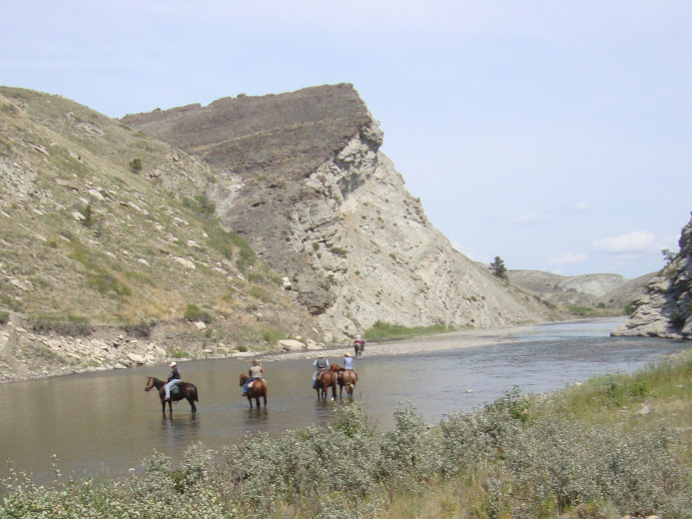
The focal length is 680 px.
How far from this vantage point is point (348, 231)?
246 ft

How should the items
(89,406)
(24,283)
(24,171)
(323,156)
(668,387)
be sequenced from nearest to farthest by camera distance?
(668,387) < (89,406) < (24,283) < (24,171) < (323,156)

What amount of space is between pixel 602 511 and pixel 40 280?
132ft

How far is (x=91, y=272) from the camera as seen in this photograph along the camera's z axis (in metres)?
46.8

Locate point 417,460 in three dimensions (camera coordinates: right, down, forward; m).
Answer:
(1.25, 3.49, 11.80)

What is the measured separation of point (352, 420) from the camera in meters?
14.6

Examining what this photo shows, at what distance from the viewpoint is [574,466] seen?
9686mm

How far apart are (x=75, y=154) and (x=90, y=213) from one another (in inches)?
423

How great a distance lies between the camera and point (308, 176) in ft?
247

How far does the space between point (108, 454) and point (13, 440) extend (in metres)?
3.93

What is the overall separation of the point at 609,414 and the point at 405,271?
202 ft

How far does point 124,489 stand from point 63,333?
32132 millimetres

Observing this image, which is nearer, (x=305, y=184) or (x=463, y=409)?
(x=463, y=409)

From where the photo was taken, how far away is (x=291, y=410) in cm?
2218

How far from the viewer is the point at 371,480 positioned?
35.7ft

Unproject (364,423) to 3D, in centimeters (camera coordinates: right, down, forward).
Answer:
(40, 353, 1458)

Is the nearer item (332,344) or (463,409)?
(463,409)

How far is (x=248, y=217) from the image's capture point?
73.6m

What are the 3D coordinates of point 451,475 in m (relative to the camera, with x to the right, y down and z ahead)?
(1.75, 3.58, 11.27)

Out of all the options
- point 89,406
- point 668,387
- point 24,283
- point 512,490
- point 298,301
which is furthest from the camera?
point 298,301

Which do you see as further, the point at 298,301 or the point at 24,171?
the point at 298,301

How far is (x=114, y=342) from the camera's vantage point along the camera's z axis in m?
42.5

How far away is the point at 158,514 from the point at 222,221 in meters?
66.5
